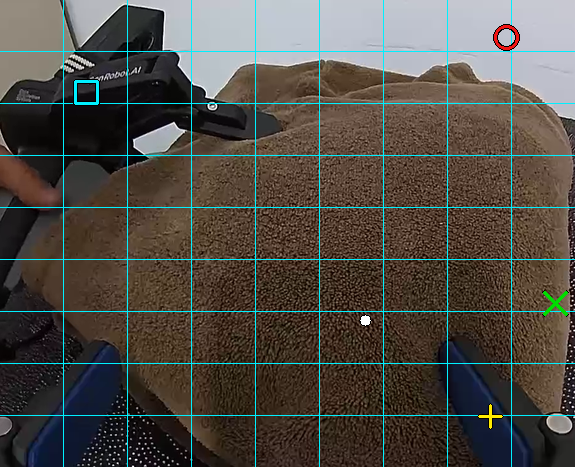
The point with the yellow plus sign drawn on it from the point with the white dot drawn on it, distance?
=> roughly 4.7 cm
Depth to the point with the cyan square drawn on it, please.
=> roughly 14.5 cm
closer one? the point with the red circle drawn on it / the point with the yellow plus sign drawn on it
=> the point with the yellow plus sign drawn on it
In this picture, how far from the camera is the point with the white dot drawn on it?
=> roughly 11.1 cm
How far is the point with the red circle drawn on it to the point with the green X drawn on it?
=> roughly 43.5 cm
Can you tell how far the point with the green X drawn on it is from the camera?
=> roughly 9.9 cm
